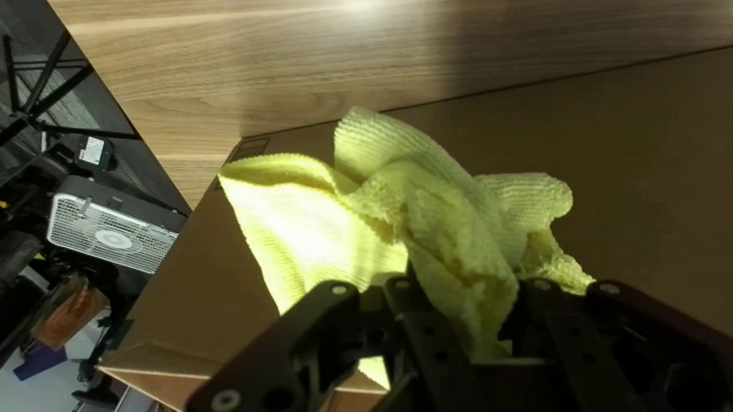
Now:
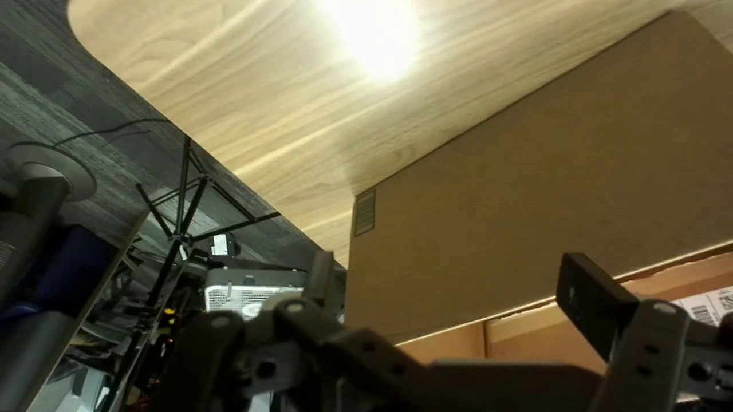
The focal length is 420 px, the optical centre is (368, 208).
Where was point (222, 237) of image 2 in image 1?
[99, 142]
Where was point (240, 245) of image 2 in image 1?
[119, 161]
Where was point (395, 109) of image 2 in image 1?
[336, 28]
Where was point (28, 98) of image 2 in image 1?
out of view
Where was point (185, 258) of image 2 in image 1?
[43, 150]
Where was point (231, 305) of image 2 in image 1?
[84, 224]
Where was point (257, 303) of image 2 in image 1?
[117, 232]
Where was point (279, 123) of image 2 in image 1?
out of view
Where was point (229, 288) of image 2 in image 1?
[86, 204]
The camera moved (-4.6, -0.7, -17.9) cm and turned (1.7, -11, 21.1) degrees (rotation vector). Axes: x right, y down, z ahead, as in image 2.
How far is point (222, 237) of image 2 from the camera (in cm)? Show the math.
Match in image 1: (99, 142)
Lens distortion: small
With the camera's turn undone = (99, 142) rotated by (-1.7, 11, -21.1) degrees = (197, 238)
Parallax in x = 197 - 222 = -25 px
Pixels from centre = 197 - 368 = -171 px
Depth = (focal length · move right - pixels from centre · move ahead) / parallax = (420 · (-4.6) - (-171) · (-17.9)) / (-25) = (-1932 - 3060.9) / (-25) = -4992.9 / (-25) = 199.7 cm
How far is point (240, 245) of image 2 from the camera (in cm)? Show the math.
Match in image 1: (119, 161)
Lens distortion: small
With the camera's turn undone = (119, 161) rotated by (-1.7, 11, -21.1) degrees = (218, 248)
Parallax in x = 218 - 240 = -22 px
Pixels from centre = 218 - 368 = -150 px
Depth = (focal length · move right - pixels from centre · move ahead) / parallax = (420 · (-4.6) - (-150) · (-17.9)) / (-22) = (-1932 - 2685) / (-22) = -4617 / (-22) = 209.9 cm
